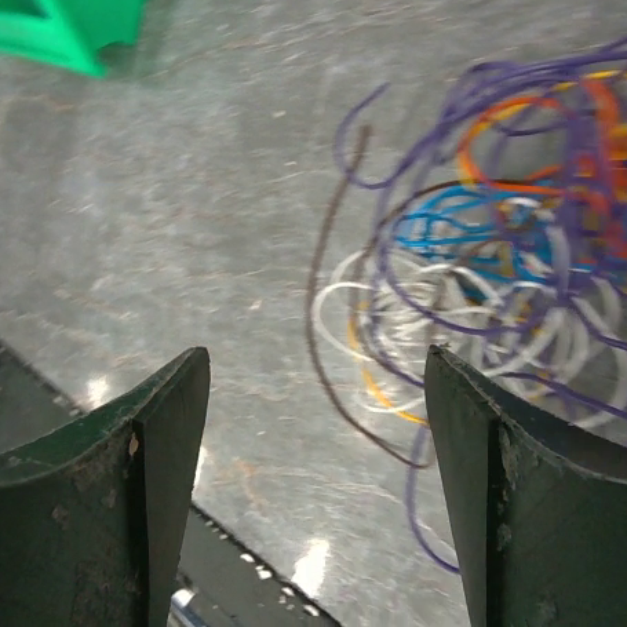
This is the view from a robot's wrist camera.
how much further forward from the gripper tips to the green plastic bin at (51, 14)
Report lengths in centimetres. Tell me briefly.
Still 19.9 centimetres.
Does reaching the green plastic bin mean moving the hand left or right? Tell me briefly.
Left for the green plastic bin.
